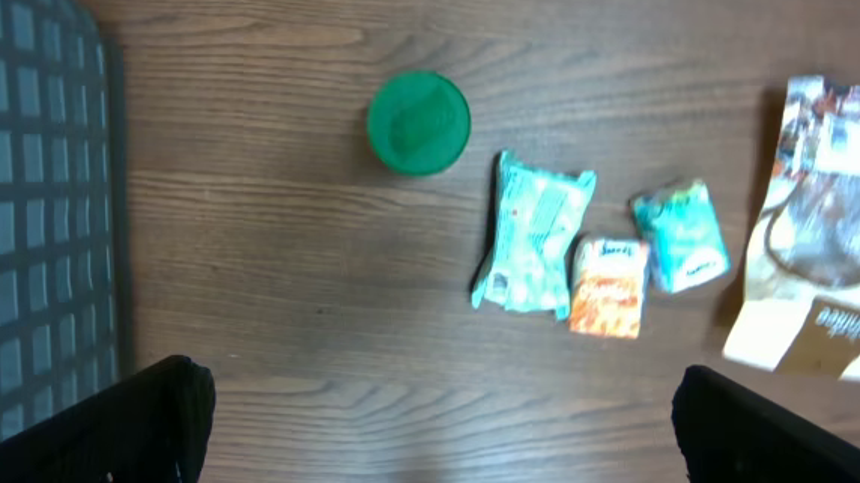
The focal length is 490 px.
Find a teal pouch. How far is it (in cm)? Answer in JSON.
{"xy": [545, 197], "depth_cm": 36.0}
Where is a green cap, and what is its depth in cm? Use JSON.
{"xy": [417, 109], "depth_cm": 30.0}
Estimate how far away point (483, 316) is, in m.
0.401
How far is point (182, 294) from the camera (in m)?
0.396
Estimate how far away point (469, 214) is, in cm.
39.4
